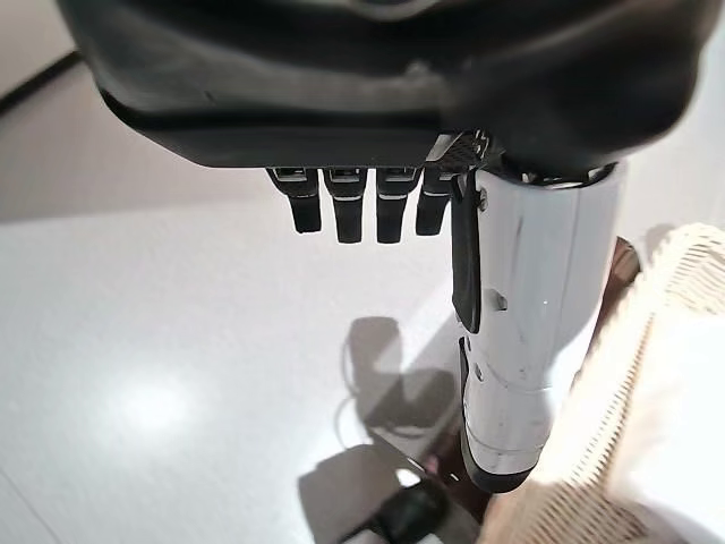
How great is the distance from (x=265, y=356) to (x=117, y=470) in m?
0.260

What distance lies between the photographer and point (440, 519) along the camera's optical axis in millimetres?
505

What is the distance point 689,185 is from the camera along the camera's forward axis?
0.681 metres

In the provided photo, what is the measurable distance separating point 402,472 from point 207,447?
0.965 ft

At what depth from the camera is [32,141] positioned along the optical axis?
29.49 inches

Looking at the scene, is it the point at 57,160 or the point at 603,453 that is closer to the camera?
the point at 603,453

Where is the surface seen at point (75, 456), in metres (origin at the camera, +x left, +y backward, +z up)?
(0.442, -0.546, -0.281)

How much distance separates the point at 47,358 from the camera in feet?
1.952

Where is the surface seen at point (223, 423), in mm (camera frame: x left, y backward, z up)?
(227, -565, -239)

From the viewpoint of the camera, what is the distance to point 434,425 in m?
0.567

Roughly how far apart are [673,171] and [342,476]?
2.636 ft

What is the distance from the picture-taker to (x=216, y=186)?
0.714 meters

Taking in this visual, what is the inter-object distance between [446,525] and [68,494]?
54.5cm

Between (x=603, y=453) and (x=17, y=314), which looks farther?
(x=17, y=314)

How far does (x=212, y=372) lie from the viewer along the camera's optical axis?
59.2 cm

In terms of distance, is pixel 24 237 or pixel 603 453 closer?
pixel 603 453

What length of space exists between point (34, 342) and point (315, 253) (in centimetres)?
48.1

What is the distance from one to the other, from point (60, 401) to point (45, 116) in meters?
0.603

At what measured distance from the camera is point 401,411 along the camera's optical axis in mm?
574

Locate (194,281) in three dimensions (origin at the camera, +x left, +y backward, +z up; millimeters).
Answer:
(311, -645, -25)

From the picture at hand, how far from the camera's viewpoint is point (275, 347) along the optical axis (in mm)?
607
